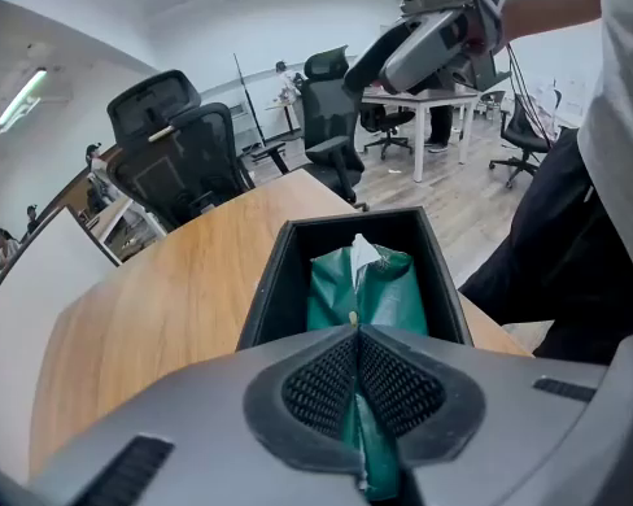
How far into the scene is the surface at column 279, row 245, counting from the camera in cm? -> 17.1
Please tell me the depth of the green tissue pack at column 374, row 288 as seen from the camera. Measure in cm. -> 13.4
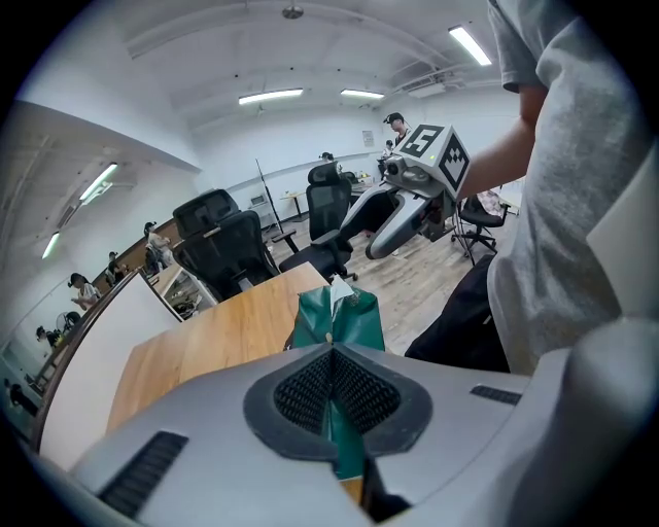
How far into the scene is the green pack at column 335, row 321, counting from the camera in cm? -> 12.7
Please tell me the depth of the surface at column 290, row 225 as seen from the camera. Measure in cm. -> 409.6
